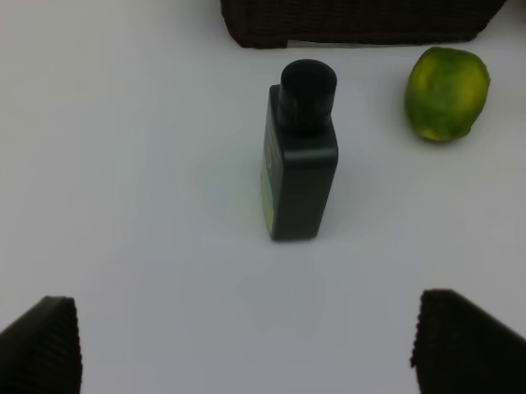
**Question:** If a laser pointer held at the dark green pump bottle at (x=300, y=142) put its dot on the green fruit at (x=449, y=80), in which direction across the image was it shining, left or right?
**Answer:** Right

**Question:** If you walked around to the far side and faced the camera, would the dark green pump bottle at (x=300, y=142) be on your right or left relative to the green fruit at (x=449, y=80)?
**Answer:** Right

